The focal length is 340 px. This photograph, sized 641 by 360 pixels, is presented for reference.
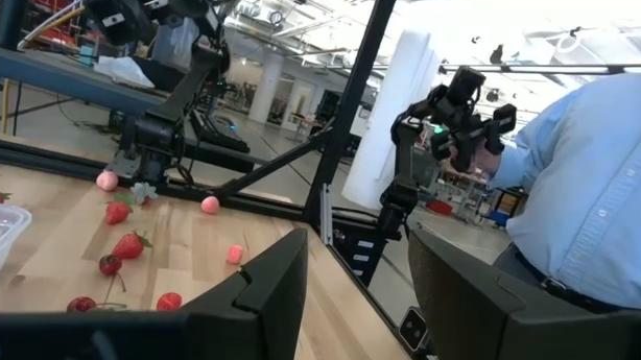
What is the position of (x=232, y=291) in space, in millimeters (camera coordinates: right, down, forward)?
(-17, 22, 65)

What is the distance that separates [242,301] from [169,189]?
0.694 metres

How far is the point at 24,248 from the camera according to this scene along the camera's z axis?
404 mm

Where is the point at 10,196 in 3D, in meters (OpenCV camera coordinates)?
(-0.451, 0.024, 0.498)

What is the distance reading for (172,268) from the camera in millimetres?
463

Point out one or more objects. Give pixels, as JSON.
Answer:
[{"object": "light blue shirt", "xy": [587, 191]}]

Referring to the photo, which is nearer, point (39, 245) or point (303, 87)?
point (39, 245)

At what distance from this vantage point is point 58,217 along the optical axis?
48.9cm

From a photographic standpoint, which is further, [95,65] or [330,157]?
[95,65]

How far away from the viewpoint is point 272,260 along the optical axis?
8.0cm

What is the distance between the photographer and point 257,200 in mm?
809

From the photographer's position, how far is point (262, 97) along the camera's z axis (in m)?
4.590

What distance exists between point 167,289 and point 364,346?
26.5 centimetres

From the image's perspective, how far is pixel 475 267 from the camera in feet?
0.247

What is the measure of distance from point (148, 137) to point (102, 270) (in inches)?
11.73

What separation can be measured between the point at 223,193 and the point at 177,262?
28.1cm

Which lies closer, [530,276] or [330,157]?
[530,276]

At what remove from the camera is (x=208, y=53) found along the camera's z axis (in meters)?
0.707
